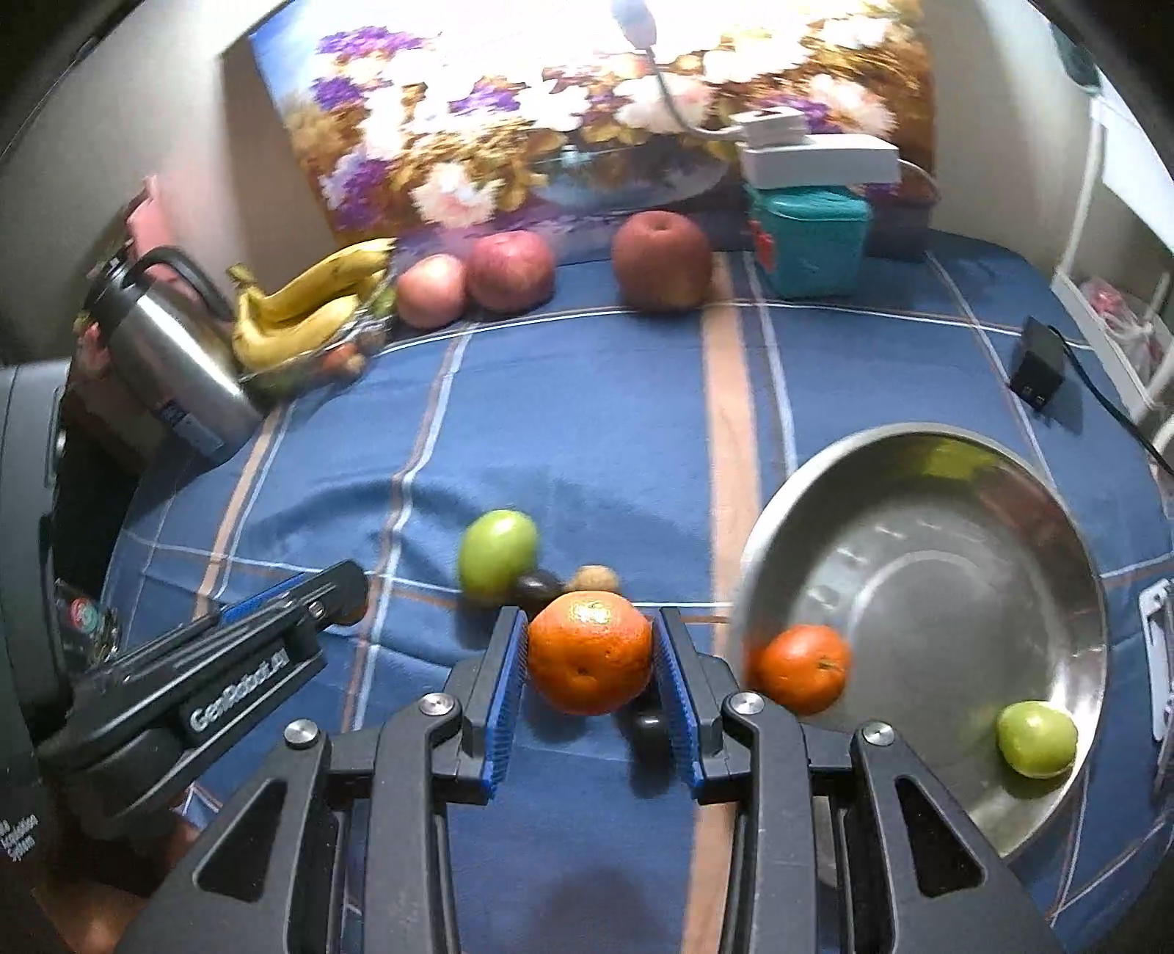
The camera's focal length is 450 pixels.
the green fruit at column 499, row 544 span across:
3.9 centimetres.
